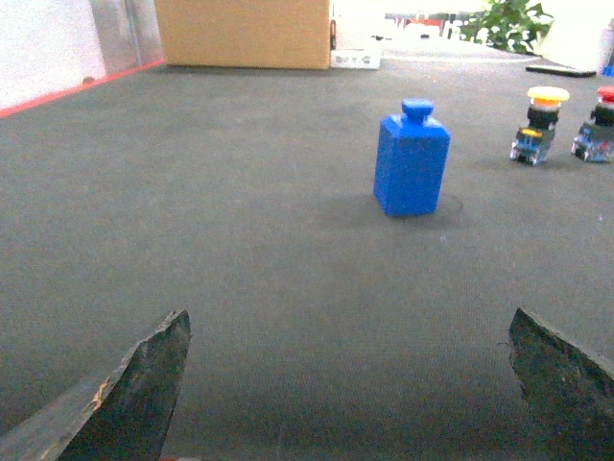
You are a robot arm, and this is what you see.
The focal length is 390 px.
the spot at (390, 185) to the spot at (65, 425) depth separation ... 26 centimetres.
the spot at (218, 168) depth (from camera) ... 43 centimetres.
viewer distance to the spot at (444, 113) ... 67 centimetres.
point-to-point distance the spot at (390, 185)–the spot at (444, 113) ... 42 centimetres.
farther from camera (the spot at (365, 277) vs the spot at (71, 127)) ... The spot at (71, 127).
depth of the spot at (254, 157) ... 46 centimetres.
